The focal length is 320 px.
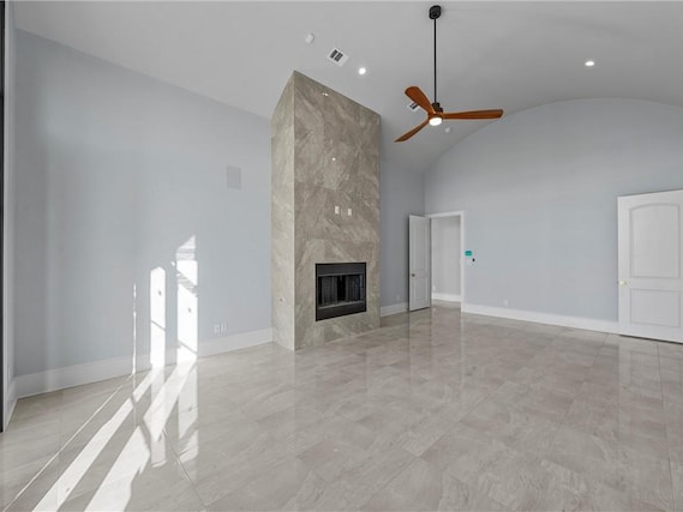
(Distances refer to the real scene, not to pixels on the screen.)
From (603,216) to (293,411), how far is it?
602 centimetres

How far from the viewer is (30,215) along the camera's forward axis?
3.11 m

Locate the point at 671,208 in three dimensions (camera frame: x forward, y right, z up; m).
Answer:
(4.68, 4.92, 0.72)

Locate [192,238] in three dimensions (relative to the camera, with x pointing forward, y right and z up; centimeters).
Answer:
(412, -193, 23)

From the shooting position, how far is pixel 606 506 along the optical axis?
1.65m

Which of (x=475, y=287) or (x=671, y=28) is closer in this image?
(x=671, y=28)

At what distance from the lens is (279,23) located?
3.60 meters

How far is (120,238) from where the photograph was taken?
3582mm

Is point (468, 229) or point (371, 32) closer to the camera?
point (371, 32)

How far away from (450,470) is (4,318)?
3457mm

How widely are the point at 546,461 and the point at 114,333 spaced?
164 inches

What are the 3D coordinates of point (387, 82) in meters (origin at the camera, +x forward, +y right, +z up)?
(4.94, 0.72, 2.73)

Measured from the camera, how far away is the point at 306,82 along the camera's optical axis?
4593mm

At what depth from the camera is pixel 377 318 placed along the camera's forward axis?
571cm

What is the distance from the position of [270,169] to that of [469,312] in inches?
205

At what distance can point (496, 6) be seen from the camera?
3.55 metres

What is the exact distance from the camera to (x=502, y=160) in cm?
667

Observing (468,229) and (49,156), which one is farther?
(468,229)

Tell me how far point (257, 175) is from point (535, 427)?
4.41m

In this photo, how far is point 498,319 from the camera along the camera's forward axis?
640 centimetres

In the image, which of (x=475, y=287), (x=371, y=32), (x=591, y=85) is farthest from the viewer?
(x=475, y=287)

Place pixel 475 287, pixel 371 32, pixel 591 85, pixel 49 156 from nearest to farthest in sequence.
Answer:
pixel 49 156, pixel 371 32, pixel 591 85, pixel 475 287

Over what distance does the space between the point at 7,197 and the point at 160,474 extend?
2596mm
